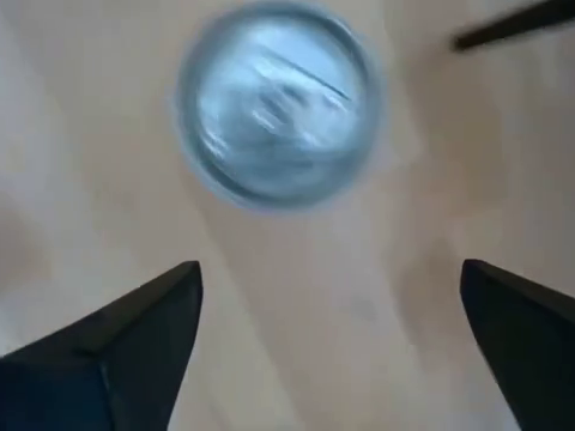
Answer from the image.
Input: what is distance of pixel (109,165) to the camera
Use cm.
Output: 21.9 cm
Input: What is the distance between pixel (82,103) and pixel (120,109), measured point to point, in cm?
Output: 2.0 cm
Input: How far is pixel (550,378) from where the picture was taken, in cm?
Output: 7.4 cm
Input: Of pixel (82,103) and pixel (246,375), which is a longer way from the camera?
Output: Pixel (246,375)
Input: I'd like the distance from the camera to pixel (209,271). Use cm.
Output: 23.9 cm
